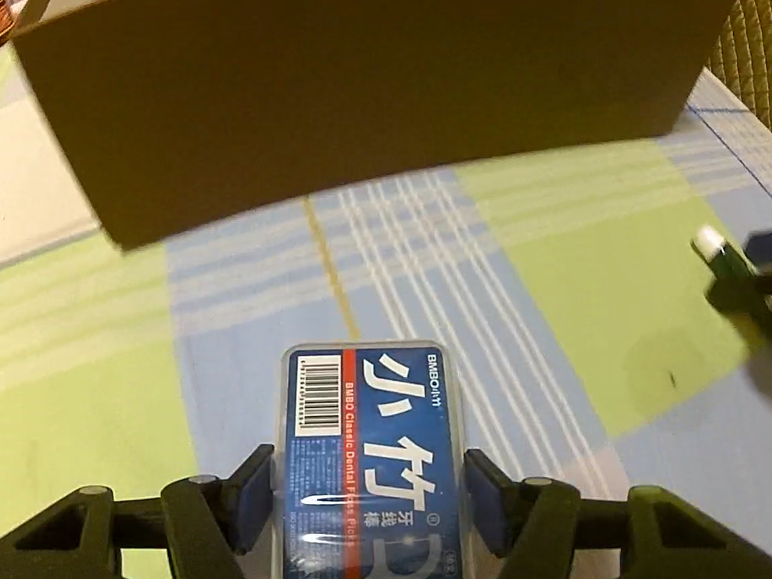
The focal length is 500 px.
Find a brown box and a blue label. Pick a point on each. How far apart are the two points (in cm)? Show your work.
Brown box: at (215, 64), depth ~ 15.1 cm
Blue label: at (372, 489), depth ~ 13.0 cm
Difference in the image plane ~ 14.6 cm
Depth difference = 15.1 - 13.0 = 2.1 cm
Total distance = sqrt(difference in the image plane**2 + depth difference**2) = sqrt(14.6**2 + 2.1**2) = 14.8 cm
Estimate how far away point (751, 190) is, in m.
0.253
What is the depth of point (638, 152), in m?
0.259
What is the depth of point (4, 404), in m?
0.172
